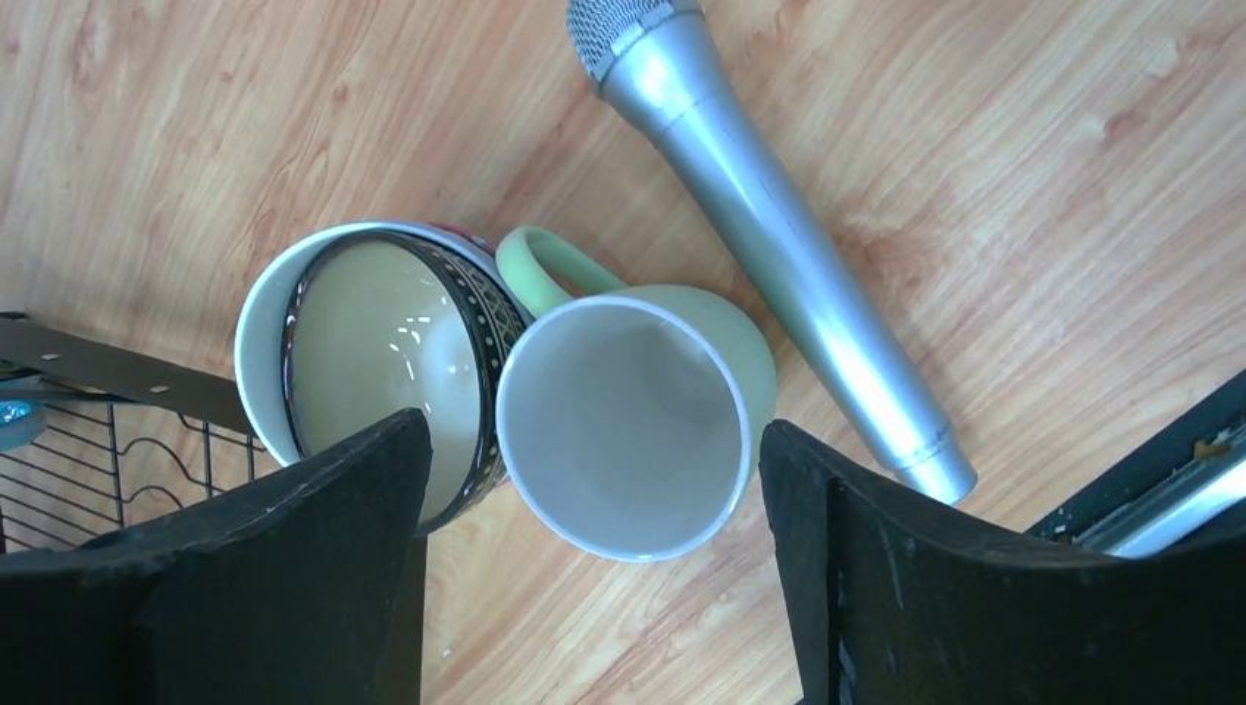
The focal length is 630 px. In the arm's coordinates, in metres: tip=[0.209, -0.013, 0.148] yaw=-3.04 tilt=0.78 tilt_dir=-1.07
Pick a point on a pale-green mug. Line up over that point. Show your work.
Pale-green mug: pixel (638, 389)
Going straight down, the gripper lands at: (719, 339)
Gap right in the picture: about -0.032 m
Gap up in the picture: about -0.022 m
Picture right, in the arm's axes = (cos(yaw), sin(yaw)) = (cos(-3.04), sin(-3.04)) = (-0.995, -0.101)
Picture up, in the arm's axes = (-sin(yaw), cos(yaw)) = (0.101, -0.995)
Move = gap right * picture right + gap up * picture up = -0.032 * (-0.995, -0.101) + (-0.022) * (0.101, -0.995) = (0.030, 0.025) m
Target = tip + move = (0.209, -0.013) + (0.030, 0.025) = (0.239, 0.012) m
Length of the move = sqrt(0.030^2 + 0.025^2) = 0.039 m
Already lined up (within 0.02 m)? 0.039 >= 0.02, so no
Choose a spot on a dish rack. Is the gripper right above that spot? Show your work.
Dish rack: pixel (144, 447)
Going straight down, the gripper lands at: (719, 339)
Gap right in the picture: about -0.369 m
Gap up in the picture: about -0.087 m
Picture right, in the arm's axes = (cos(yaw), sin(yaw)) = (cos(-3.04), sin(-3.04)) = (-0.995, -0.101)
Picture up, in the arm's axes = (-sin(yaw), cos(yaw)) = (0.101, -0.995)
Move = gap right * picture right + gap up * picture up = -0.369 * (-0.995, -0.101) + (-0.087) * (0.101, -0.995) = (0.358, 0.124) m
Target = tip + move = (0.209, -0.013) + (0.358, 0.124) = (0.567, 0.111) m
Length of the move = sqrt(0.358^2 + 0.124^2) = 0.379 m
Lined up (within 0.02 m)? 0.379 >= 0.02, so no
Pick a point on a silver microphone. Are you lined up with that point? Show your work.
Silver microphone: pixel (642, 43)
Going straight down, the gripper lands at: (719, 339)
Gap right in the picture: about -0.017 m
Gap up in the picture: about 0.109 m
Picture right, in the arm's axes = (cos(yaw), sin(yaw)) = (cos(-3.04), sin(-3.04)) = (-0.995, -0.101)
Picture up, in the arm's axes = (-sin(yaw), cos(yaw)) = (0.101, -0.995)
Move = gap right * picture right + gap up * picture up = -0.017 * (-0.995, -0.101) + 0.109 * (0.101, -0.995) = (0.028, -0.107) m
Target = tip + move = (0.209, -0.013) + (0.028, -0.107) = (0.237, -0.120) m
Length of the move = sqrt(0.028^2 + (-0.107)^2) = 0.111 m
Lined up (within 0.02 m)? 0.111 >= 0.02, so no
